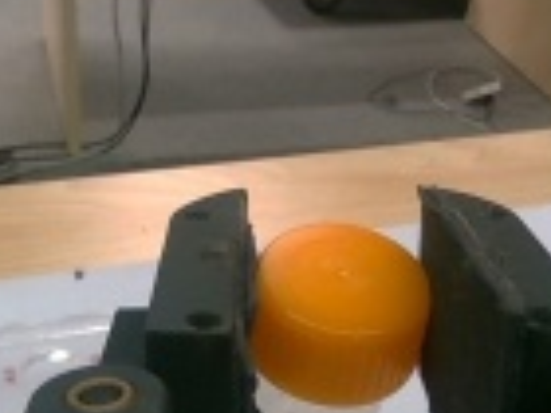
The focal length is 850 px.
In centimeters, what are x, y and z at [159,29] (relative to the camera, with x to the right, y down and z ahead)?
(-29.4, -44.3, 215.8)

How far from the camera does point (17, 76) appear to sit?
1.919 meters

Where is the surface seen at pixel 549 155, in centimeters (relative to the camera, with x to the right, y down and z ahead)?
(17.1, -3.1, 54.3)

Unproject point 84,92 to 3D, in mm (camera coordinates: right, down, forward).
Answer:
(-415, -246, 1849)

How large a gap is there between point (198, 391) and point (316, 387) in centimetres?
2.1

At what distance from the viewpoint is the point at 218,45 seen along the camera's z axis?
2.108 meters

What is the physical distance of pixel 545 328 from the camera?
0.254 ft

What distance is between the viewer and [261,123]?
1808mm

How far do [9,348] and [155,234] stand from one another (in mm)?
200

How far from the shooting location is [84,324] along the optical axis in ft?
0.816

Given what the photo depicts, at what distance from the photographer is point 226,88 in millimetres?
1929

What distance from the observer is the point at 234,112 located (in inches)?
72.42

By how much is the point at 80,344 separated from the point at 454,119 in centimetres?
175.7

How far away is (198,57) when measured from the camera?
204.2 centimetres

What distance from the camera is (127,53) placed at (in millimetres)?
2020
